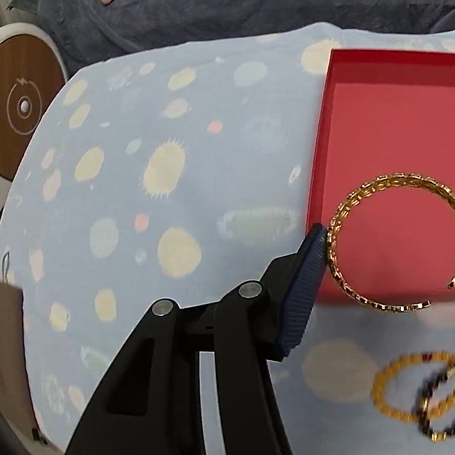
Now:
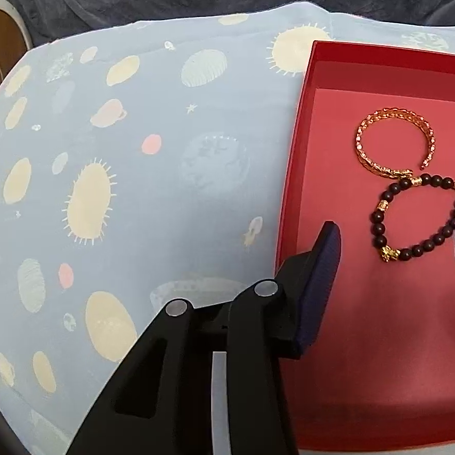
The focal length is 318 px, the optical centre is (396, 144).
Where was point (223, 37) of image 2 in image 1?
[262, 51]
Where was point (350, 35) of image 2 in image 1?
[357, 44]
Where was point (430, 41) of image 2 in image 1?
[420, 44]
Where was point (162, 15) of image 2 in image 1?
[199, 38]
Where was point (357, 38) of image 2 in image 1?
[364, 47]
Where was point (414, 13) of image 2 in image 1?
[418, 25]
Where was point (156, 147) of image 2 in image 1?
[218, 128]
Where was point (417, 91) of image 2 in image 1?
[408, 80]
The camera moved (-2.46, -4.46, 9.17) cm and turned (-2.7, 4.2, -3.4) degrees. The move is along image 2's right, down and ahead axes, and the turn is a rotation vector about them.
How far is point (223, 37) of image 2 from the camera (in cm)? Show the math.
Same point in image 1: (262, 51)
Lens distortion: too large to triangulate
Depth ~ 26.8 cm
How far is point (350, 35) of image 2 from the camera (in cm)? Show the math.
Same point in image 1: (357, 44)
Lens distortion: too large to triangulate
Depth ~ 29.7 cm
